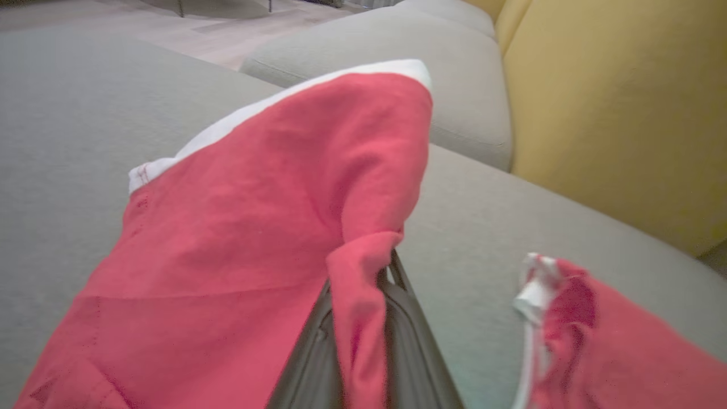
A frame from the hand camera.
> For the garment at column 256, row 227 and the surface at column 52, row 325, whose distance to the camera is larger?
The surface at column 52, row 325 is the more distant one.
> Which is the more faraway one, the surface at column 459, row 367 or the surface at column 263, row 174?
The surface at column 459, row 367 is further.
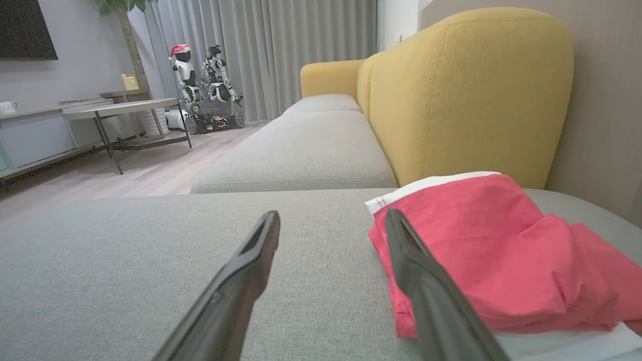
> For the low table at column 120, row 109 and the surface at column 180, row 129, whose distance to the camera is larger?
The surface at column 180, row 129 is the more distant one.
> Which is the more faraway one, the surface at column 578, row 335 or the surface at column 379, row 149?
The surface at column 379, row 149 is further.
